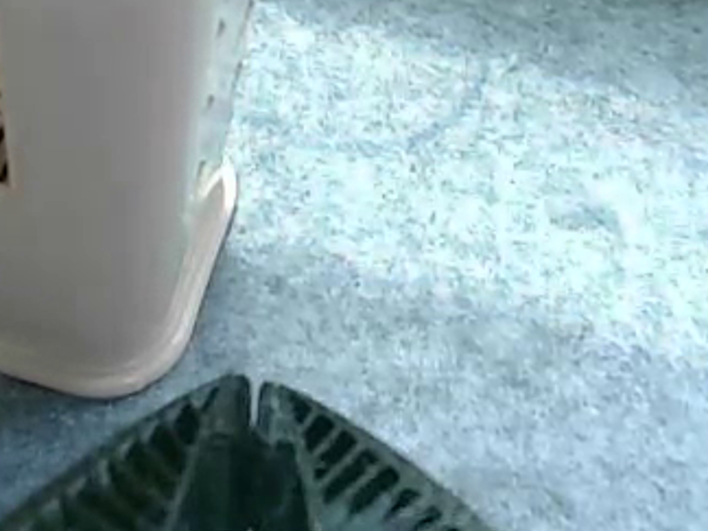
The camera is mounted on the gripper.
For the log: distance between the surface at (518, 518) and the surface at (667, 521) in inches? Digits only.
1.2
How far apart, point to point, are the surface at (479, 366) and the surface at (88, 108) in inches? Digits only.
4.4
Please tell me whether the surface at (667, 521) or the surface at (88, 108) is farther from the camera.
surface at (667, 521)
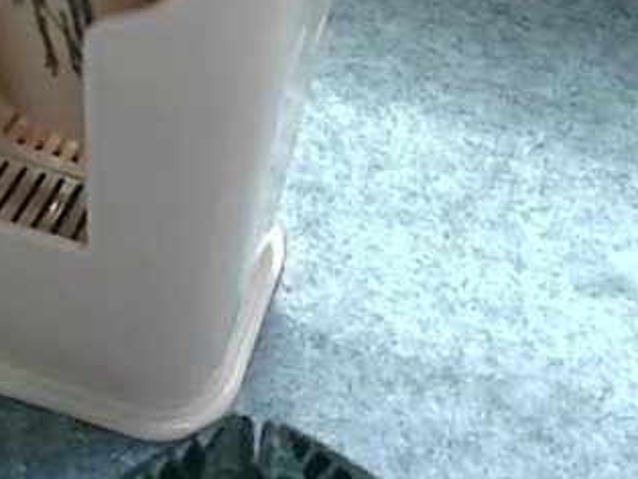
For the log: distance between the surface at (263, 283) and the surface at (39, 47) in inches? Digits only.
3.9
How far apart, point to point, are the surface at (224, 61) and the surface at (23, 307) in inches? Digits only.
2.9
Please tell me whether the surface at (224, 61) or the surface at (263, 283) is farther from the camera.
surface at (263, 283)
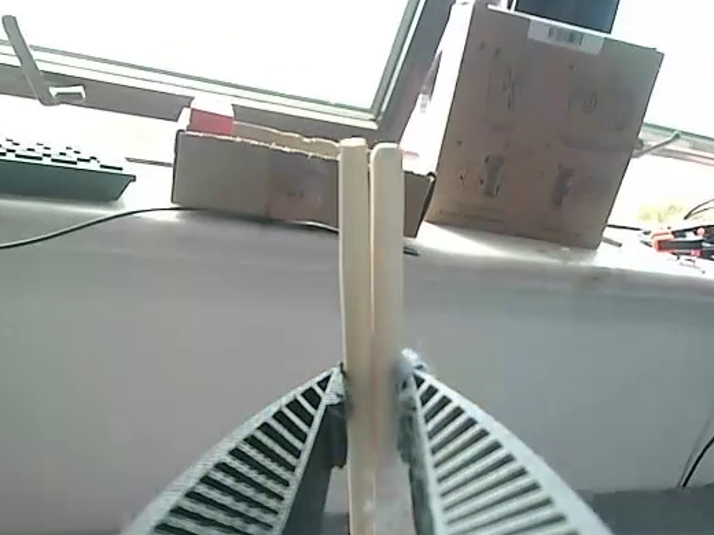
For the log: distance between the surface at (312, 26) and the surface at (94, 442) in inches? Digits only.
20.5
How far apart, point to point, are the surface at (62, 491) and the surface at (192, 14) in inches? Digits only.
20.3
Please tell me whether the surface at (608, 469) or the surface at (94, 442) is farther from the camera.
surface at (608, 469)
